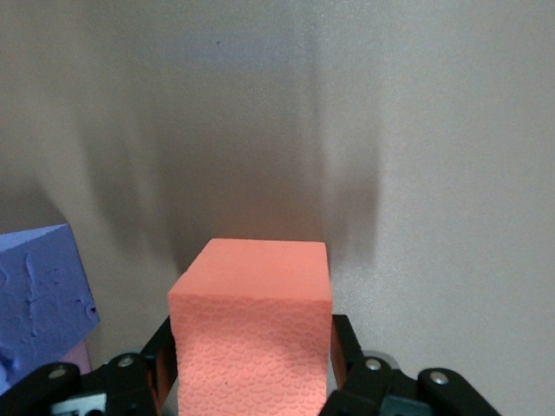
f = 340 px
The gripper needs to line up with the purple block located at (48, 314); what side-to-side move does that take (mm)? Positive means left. +102
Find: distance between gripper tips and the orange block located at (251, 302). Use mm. 51
